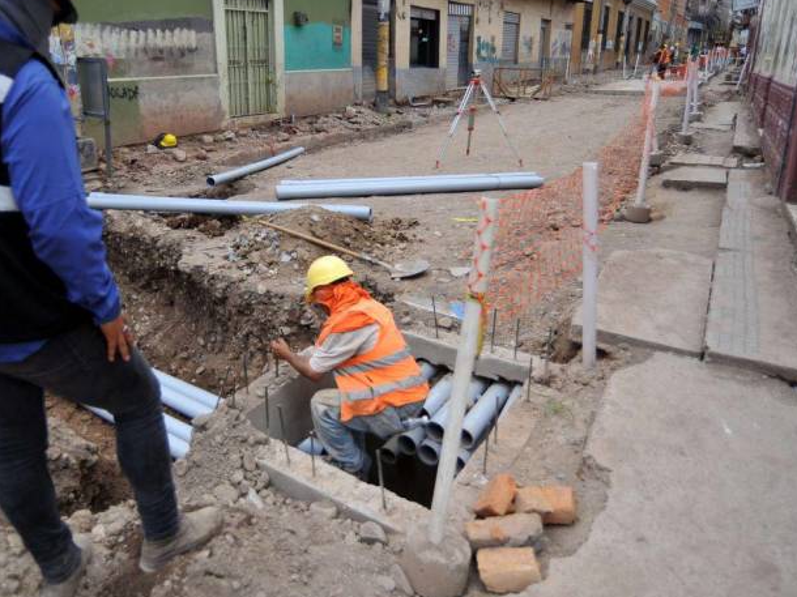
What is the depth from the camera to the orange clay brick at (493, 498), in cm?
207.2
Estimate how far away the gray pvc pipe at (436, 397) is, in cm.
340.4
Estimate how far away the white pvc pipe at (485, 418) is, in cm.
306.2
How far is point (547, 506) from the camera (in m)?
2.016
